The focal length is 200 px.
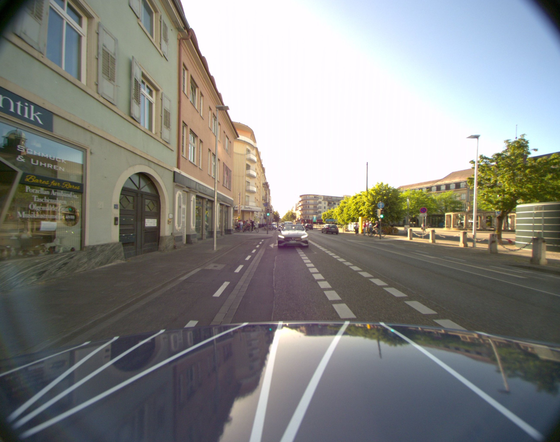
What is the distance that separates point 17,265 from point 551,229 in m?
20.9

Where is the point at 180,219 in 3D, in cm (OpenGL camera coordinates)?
(-513, 20, -1001)

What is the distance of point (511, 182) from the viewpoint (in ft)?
44.2

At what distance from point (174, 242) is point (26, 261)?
5081 mm

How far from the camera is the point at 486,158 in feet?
50.3

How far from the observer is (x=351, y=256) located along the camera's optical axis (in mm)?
9418

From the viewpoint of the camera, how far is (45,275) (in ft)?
14.3

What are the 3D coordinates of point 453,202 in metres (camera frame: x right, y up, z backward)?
(62.80, 7.71, -71.79)

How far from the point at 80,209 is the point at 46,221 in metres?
1.37

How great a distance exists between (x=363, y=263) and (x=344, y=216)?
1312 inches

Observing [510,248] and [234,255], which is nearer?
[234,255]

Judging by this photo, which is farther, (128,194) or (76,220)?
(128,194)

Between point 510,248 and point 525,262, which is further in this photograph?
point 510,248

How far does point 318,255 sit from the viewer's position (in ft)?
32.2

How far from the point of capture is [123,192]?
689 centimetres

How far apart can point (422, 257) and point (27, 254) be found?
14707 mm

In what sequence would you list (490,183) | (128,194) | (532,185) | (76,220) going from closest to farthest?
1. (76,220)
2. (128,194)
3. (532,185)
4. (490,183)

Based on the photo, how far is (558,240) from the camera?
10.3 metres

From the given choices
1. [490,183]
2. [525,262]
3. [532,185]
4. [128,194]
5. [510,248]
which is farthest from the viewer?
[490,183]

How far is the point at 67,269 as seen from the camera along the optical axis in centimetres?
480

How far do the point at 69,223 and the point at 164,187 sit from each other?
437 cm

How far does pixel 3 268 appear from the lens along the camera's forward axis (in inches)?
154

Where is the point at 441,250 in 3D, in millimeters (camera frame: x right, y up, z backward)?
(10441, -1802, -12780)
